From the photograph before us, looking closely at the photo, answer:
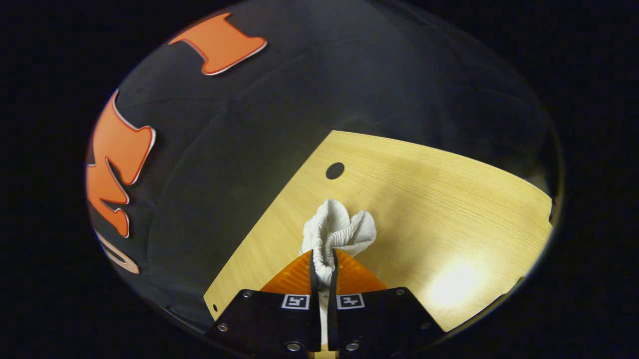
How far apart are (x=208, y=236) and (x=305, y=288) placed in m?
0.51

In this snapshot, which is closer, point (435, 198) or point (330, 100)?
point (435, 198)

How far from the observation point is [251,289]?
1.049 feet

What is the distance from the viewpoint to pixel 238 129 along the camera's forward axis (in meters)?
0.37

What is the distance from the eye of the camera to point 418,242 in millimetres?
206

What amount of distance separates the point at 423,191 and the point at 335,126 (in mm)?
409

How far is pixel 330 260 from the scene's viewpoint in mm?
112

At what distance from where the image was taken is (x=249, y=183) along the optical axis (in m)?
0.44

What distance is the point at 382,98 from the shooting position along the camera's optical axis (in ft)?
1.59

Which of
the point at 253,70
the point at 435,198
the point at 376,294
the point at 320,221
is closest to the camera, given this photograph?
the point at 376,294

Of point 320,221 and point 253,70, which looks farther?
point 253,70

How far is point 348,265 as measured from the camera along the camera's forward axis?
101 millimetres

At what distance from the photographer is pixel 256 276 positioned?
1.109 ft

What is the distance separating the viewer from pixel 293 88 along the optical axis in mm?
403

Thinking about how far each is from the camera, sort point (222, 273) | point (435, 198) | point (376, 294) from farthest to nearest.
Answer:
point (222, 273), point (435, 198), point (376, 294)

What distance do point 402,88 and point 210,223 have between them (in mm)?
838

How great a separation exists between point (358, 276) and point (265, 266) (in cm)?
35.8

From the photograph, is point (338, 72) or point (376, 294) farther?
point (338, 72)

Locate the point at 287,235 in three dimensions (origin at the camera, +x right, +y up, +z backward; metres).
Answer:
(-0.082, -0.145, -0.371)

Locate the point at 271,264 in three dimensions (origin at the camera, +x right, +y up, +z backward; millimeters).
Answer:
(-122, -229, -340)

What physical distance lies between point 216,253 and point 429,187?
67.1 centimetres

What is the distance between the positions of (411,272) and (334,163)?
0.35 m

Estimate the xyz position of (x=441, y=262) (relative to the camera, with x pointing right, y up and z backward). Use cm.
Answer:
(18.4, -13.5, -16.1)
